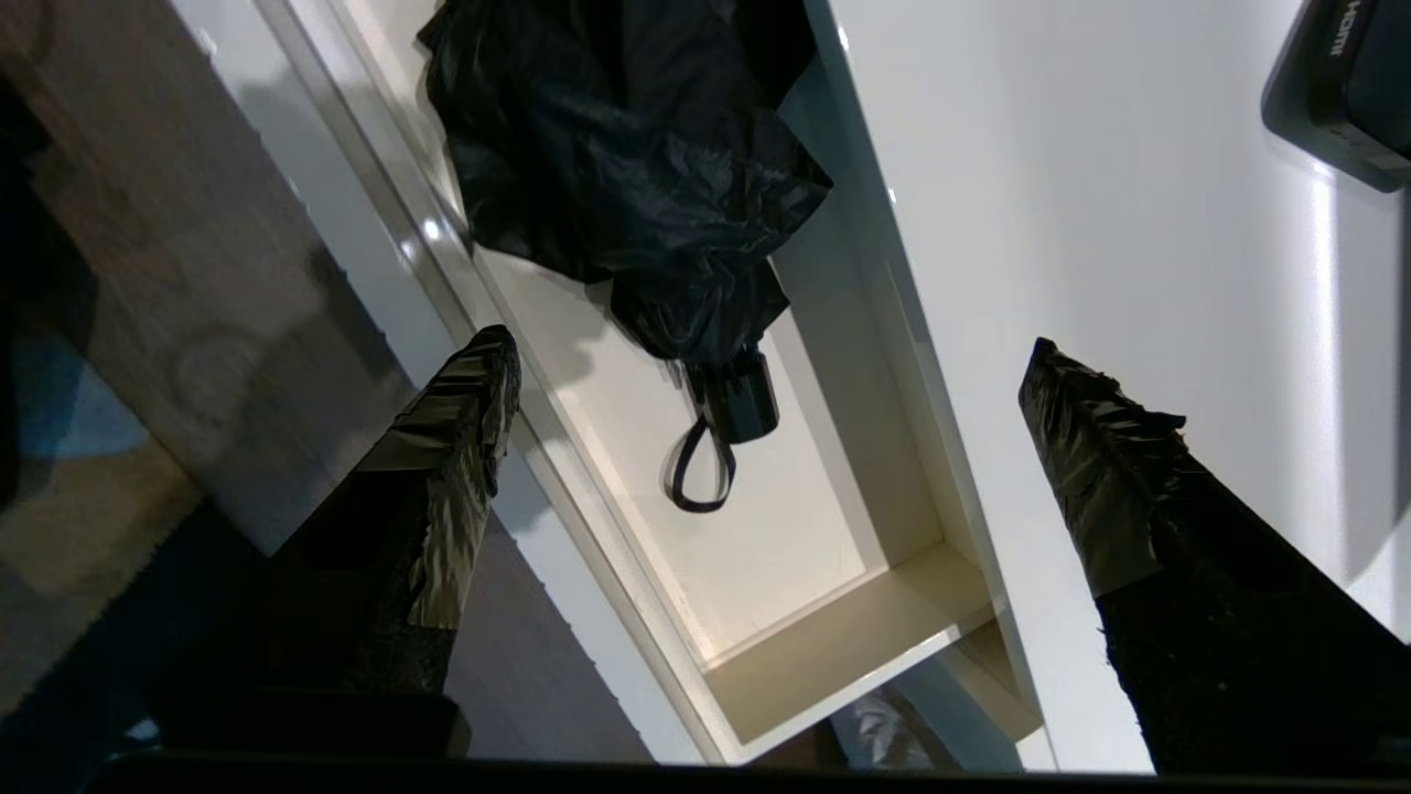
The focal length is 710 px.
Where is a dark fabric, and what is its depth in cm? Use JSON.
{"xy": [639, 174], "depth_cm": 23.3}
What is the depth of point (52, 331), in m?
0.533
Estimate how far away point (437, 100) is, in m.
0.269
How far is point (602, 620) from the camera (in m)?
0.281
